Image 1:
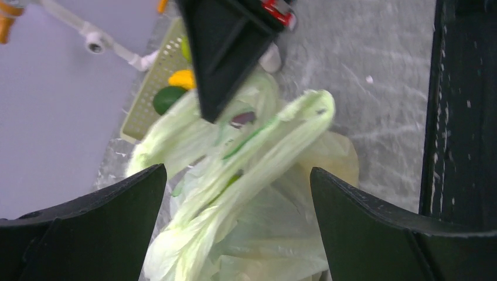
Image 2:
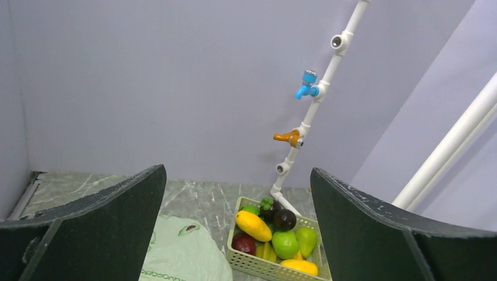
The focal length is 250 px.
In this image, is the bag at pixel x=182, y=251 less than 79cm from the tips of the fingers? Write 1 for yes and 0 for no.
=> 1
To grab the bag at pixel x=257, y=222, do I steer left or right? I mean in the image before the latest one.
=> right
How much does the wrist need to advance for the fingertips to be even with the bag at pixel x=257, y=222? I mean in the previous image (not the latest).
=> approximately 2.3cm
